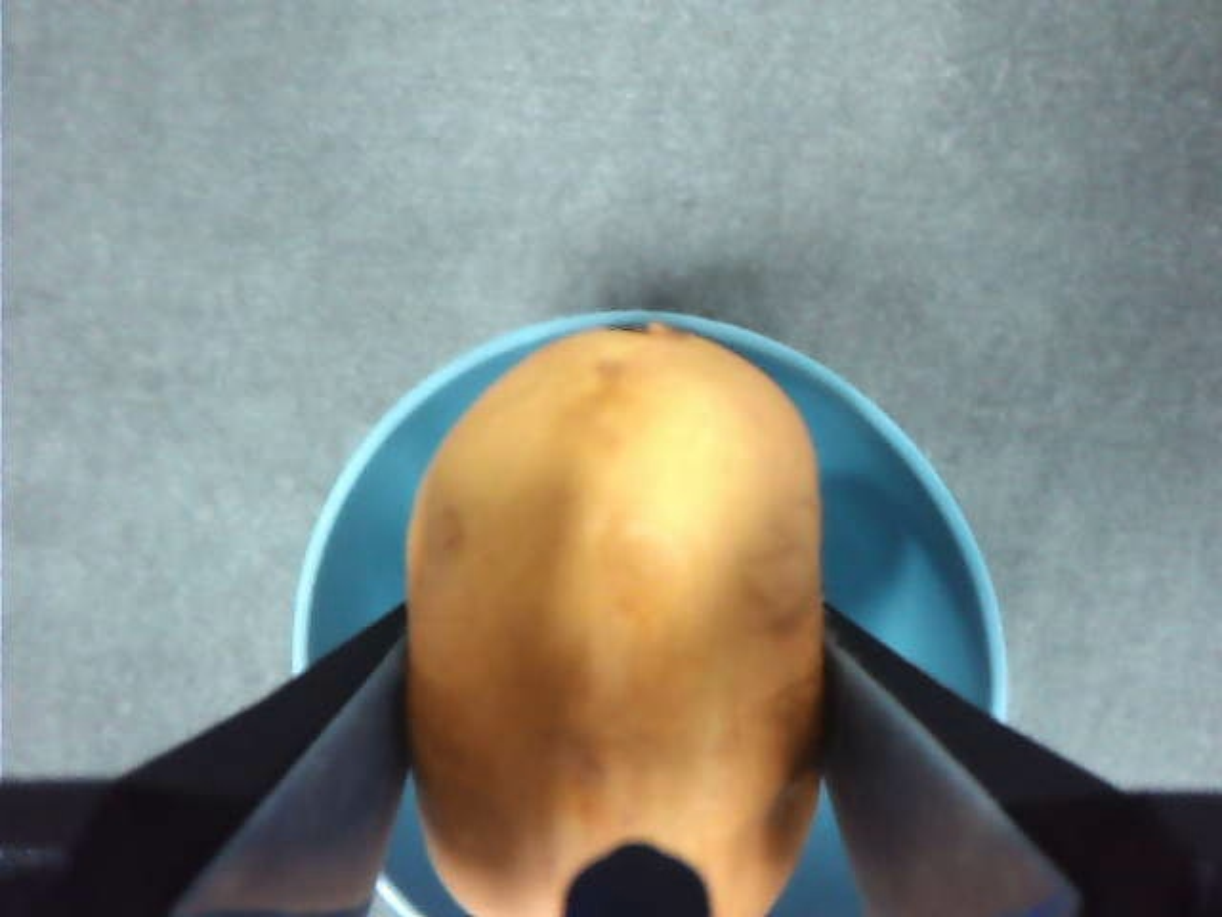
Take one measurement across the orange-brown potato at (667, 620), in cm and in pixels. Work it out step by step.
True size ≈ 5.1 cm
Endpoints: (409, 620), (821, 620)
Apparent size = 821 - 409 = 412 px
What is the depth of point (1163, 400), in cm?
18.0
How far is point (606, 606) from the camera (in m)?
0.090
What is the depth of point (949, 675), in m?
0.146
